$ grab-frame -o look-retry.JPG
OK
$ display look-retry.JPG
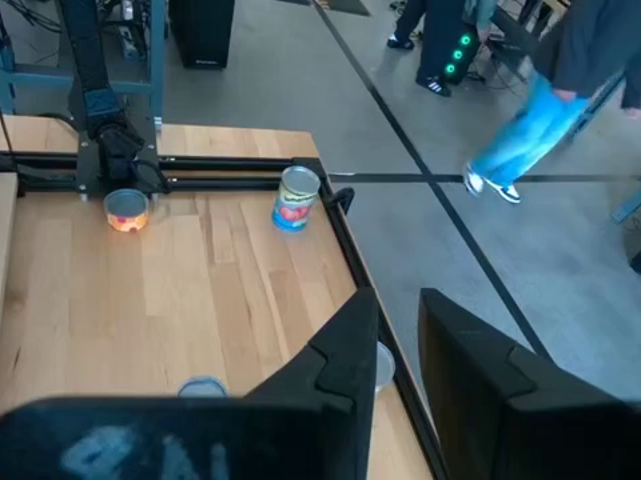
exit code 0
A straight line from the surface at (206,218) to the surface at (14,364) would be 0.3 metres long.
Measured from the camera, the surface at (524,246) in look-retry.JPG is 2.4 metres away.
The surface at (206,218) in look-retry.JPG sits 0.8 metres from the camera.
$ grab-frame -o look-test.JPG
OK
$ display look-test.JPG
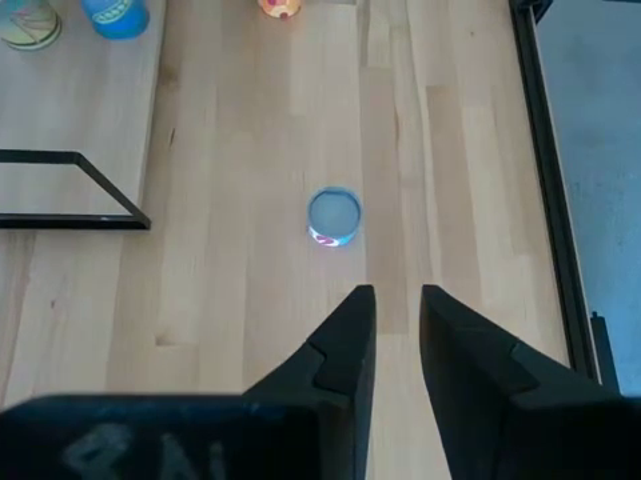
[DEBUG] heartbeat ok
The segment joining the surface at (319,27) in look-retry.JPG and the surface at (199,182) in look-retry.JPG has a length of 3.2 metres.
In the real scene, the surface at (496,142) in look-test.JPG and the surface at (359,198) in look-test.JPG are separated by 0.2 metres, point to point.
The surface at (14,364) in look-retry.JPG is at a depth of 0.5 metres.
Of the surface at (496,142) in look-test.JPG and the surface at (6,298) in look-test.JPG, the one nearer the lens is the surface at (6,298) in look-test.JPG.
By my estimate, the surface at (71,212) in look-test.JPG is 0.5 metres from the camera.
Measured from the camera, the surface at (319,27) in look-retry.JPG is 3.5 metres away.
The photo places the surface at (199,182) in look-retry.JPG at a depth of 0.8 metres.
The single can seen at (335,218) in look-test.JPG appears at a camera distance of 0.5 metres.
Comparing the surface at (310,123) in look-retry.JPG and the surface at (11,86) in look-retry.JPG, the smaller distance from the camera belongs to the surface at (11,86) in look-retry.JPG.
